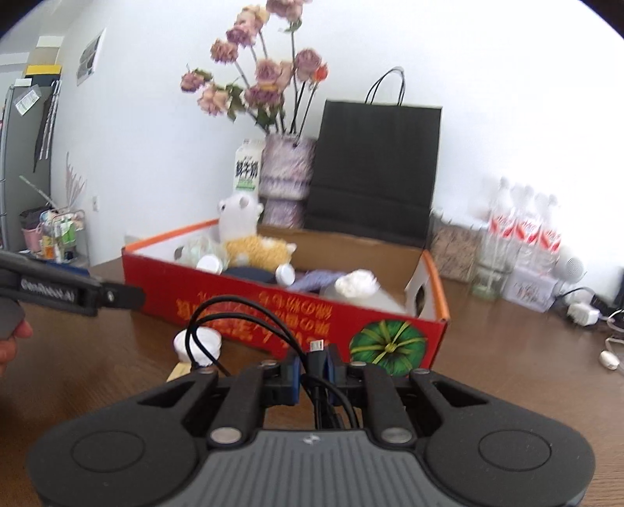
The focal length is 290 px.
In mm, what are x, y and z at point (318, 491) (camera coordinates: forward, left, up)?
(40, -1, -35)

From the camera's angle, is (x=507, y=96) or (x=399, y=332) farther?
(x=507, y=96)

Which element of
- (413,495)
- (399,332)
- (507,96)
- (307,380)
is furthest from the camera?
(507,96)

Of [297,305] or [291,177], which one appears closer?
[297,305]

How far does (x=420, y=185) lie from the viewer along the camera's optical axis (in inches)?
19.34

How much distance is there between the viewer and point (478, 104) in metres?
0.473

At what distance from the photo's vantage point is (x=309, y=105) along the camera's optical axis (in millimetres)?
583

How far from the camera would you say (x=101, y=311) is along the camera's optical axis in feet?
0.906

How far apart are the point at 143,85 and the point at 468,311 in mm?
1377

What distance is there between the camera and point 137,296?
0.590 ft

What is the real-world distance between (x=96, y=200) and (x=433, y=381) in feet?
5.700

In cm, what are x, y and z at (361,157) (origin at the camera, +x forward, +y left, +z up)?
(53.4, -9.6, 24.6)

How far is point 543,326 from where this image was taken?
1.188 feet

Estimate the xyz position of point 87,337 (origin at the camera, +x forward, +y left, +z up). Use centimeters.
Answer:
(22.7, 23.0, -5.6)

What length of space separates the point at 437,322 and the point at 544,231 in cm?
49.0

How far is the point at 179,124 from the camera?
834 millimetres

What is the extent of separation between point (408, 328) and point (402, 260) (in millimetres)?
225

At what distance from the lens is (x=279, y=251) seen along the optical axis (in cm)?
39.8

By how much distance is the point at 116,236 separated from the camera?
1.192m

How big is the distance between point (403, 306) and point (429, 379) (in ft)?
1.027

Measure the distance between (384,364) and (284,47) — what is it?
823mm

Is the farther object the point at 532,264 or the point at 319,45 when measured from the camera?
the point at 319,45

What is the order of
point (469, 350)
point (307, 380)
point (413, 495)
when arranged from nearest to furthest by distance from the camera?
point (413, 495) < point (307, 380) < point (469, 350)
